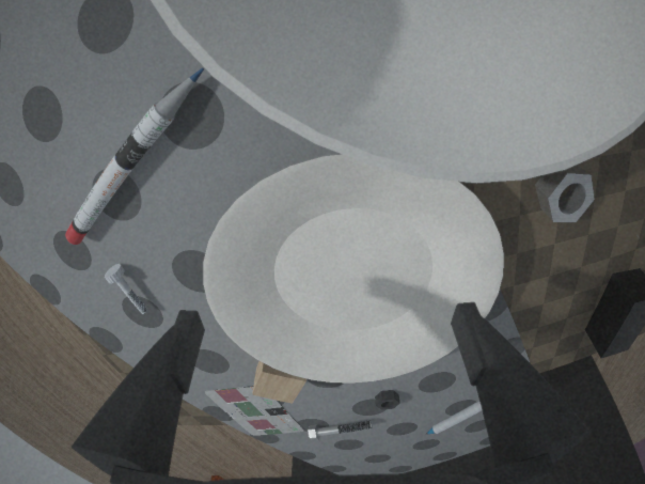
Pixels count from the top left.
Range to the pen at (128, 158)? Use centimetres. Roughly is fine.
~13 centimetres.
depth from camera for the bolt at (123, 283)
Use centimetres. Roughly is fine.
~17 centimetres.
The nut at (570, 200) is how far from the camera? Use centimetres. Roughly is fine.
~14 centimetres.
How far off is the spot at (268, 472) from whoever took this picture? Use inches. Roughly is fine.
~81 inches.
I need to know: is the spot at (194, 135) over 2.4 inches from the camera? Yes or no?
Yes.
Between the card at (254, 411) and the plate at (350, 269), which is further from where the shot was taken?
The card.
